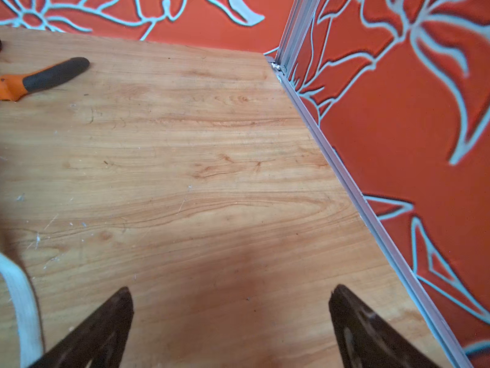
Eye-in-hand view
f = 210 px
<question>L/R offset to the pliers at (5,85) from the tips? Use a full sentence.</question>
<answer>The side offset from the fingertips to the pliers at (5,85) works out to 24.3 cm to the left.</answer>
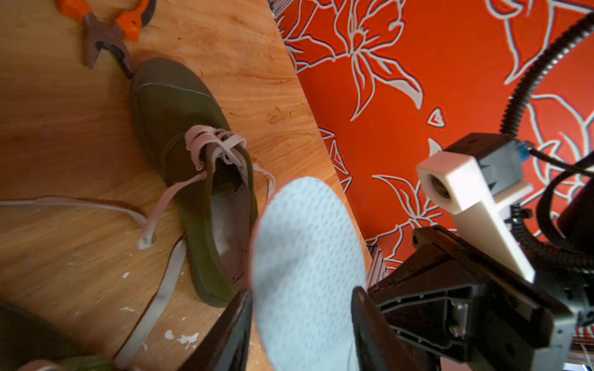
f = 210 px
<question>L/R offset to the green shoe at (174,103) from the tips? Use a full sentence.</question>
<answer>The side offset from the fingertips to the green shoe at (174,103) works out to 13.1 cm to the left.</answer>
